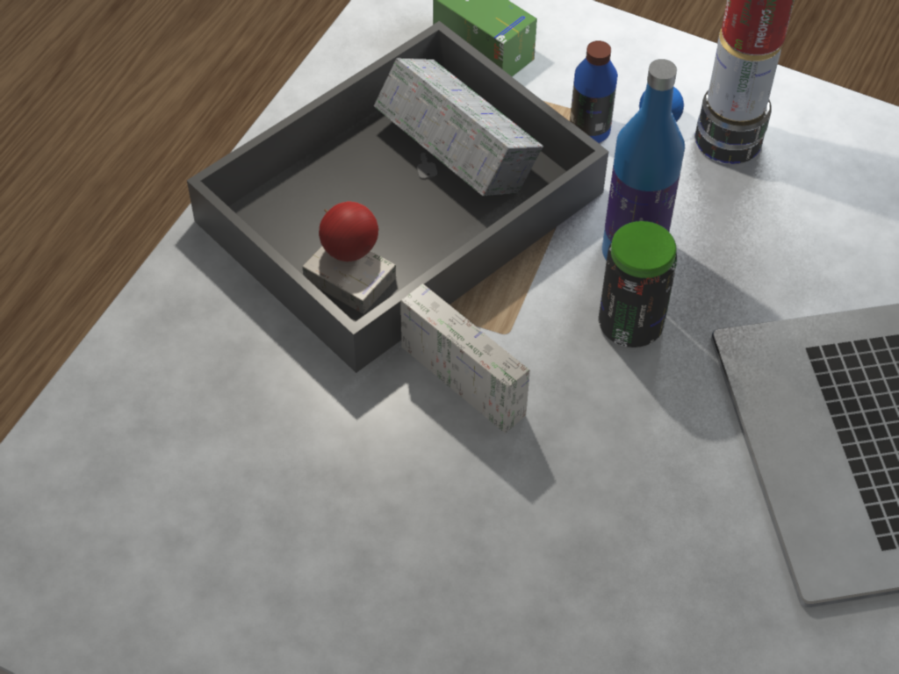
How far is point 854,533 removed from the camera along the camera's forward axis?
5.549ft

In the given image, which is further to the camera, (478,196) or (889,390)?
(478,196)

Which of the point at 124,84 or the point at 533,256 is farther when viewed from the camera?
the point at 124,84

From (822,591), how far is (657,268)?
1.241ft

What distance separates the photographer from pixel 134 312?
6.120 feet

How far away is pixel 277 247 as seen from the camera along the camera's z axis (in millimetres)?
1921

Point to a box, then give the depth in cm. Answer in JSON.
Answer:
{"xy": [457, 126], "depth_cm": 192.6}

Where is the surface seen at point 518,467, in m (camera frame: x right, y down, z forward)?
(0.075, 0.142, 1.749)

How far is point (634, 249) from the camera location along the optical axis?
68.58 inches

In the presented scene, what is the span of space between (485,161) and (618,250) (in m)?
0.245

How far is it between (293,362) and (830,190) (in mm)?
698

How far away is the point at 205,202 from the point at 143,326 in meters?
0.162

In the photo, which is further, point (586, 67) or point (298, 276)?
point (586, 67)

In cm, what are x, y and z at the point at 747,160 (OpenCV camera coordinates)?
(37.1, -22.0, 200.3)

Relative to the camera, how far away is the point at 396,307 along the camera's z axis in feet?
5.869

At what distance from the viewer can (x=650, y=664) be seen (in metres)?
1.615

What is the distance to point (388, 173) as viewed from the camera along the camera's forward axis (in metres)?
1.990

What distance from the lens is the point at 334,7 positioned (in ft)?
10.370
